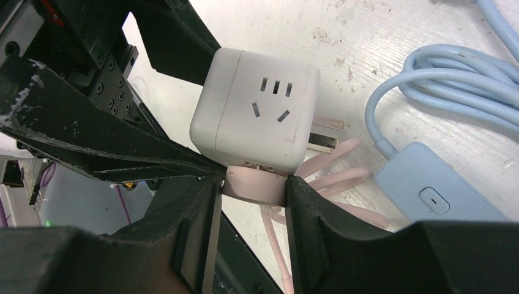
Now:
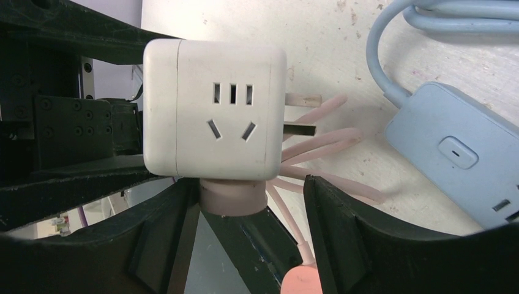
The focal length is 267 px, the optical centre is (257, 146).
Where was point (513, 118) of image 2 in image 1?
[467, 178]
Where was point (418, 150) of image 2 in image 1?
[402, 195]
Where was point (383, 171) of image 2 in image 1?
[361, 208]
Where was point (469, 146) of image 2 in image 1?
[444, 197]
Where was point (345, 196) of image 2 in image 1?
on the gripper
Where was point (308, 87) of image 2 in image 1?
hidden
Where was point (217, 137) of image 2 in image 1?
moved
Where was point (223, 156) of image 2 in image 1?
moved
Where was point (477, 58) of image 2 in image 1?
[446, 129]
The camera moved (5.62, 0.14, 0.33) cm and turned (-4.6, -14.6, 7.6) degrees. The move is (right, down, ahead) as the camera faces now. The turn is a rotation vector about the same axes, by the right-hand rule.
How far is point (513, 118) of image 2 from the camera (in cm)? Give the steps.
Match in image 1: (467, 178)
Lens distortion: small
With the camera's turn undone = (467, 178) rotated by (4.6, 14.6, -7.6) degrees = (609, 121)
Parallax in x = 609 − 513 = 96 px
Pixels from centre = 609 − 257 = 352 px
Depth = (focal length × move right − pixels from centre × move ahead) / parallax = (267 × 5.62 − 352 × 0.33) / 96 = (1500.54 − 116.16) / 96 = 1384.38 / 96 = 14.4 cm
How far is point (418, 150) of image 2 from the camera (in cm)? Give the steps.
Match in image 1: (402, 195)
Lens distortion: small
With the camera's turn undone = (402, 195) rotated by (4.6, 14.6, -7.6) degrees = (510, 152)
Parallax in x = 510 − 418 = 92 px
Pixels from centre = 510 − 257 = 253 px
Depth = (focal length × move right − pixels from centre × move ahead) / parallax = (267 × 5.62 − 253 × 0.33) / 92 = (1500.54 − 83.49) / 92 = 1417.05 / 92 = 15.4 cm
